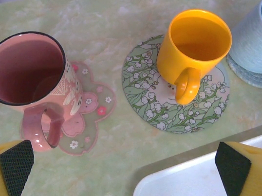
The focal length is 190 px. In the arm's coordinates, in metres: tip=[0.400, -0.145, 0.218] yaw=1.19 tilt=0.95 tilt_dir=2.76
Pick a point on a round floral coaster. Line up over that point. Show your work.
Round floral coaster: at (143, 84)
Going straight down, the gripper lands at: (122, 157)
Gap right in the image ≈ 0.033 m
Gap up in the image ≈ 0.114 m
Image right, in the arm's axes = (cos(yaw), sin(yaw)) = (cos(1.19), sin(1.19)) = (0.372, 0.928)
Image up, in the arm's axes = (-sin(yaw), cos(yaw)) = (-0.928, 0.372)
Move = gap right · image right + gap up · image up = 0.033 · (0.372, 0.928) + 0.114 · (-0.928, 0.372) = (-0.094, 0.073) m
Target = tip + move = (0.400, -0.145) + (-0.094, 0.073) = (0.306, -0.072) m
Length of the move = √((-0.094)² + 0.073²) = 0.119 m
Lined up before moving (within 0.02 m)? 0.119 ≥ 0.02, so no
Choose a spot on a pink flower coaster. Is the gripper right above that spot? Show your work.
Pink flower coaster: at (93, 108)
Going straight down, the gripper lands at: (122, 157)
Gap right in the image ≈ -0.047 m
Gap up in the image ≈ 0.073 m
Image right, in the arm's axes = (cos(yaw), sin(yaw)) = (cos(1.19), sin(1.19)) = (0.372, 0.928)
Image up, in the arm's axes = (-sin(yaw), cos(yaw)) = (-0.928, 0.372)
Move = gap right · image right + gap up · image up = -0.047 · (0.372, 0.928) + 0.073 · (-0.928, 0.372) = (-0.085, -0.016) m
Target = tip + move = (0.400, -0.145) + (-0.085, -0.016) = (0.315, -0.161) m
Length of the move = √((-0.085)² + (-0.016)²) = 0.086 m
Lined up (within 0.02 m)? 0.086 ≥ 0.02, so no
